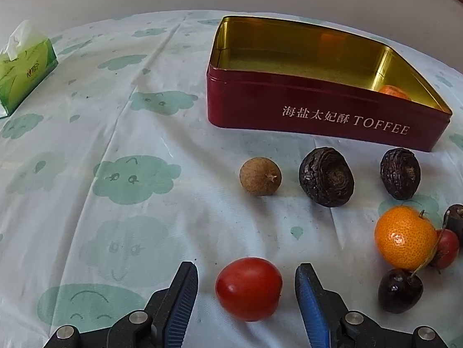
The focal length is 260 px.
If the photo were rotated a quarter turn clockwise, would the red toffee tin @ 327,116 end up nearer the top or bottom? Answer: Bottom.
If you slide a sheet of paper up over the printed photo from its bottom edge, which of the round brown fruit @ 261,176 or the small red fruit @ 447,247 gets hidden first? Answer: The small red fruit.
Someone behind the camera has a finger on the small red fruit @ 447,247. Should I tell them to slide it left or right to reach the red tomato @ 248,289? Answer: Left.
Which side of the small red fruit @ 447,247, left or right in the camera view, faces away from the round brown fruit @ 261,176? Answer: Right.
